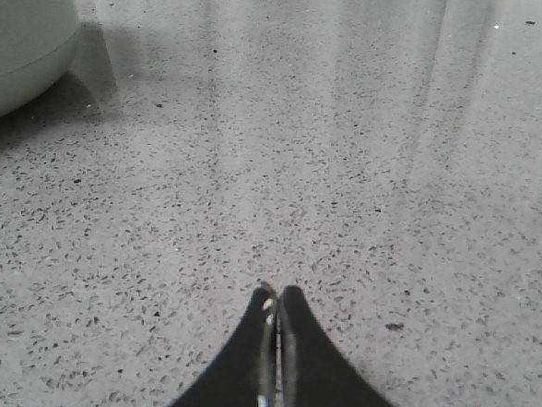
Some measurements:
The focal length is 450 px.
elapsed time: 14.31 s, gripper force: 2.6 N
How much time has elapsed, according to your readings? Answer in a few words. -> 14.31 s
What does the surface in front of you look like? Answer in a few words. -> Grey speckled stone-like countertop
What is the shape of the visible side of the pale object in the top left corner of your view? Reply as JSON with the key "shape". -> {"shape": "rounded"}
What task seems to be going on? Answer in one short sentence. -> The task isn't clear, as the gripper is just over a mostly bare surface and isn't visibly holding anything.
What is the distance between the camera and the pot at (20, 44) (inches)? -> 9.5 inches
What depth does the camera see pixel (87, 246) at (inches)? -> 7.5 inches
